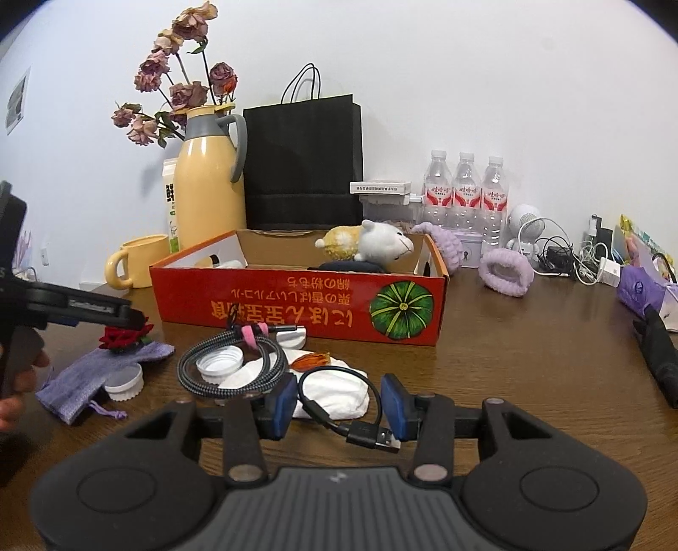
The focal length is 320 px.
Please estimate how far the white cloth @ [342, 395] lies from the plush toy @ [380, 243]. 18.7 cm.
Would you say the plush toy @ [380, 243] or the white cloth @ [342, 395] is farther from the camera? The plush toy.
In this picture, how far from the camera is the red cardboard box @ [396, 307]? 28.7 cm.
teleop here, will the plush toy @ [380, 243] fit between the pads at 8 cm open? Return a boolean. True
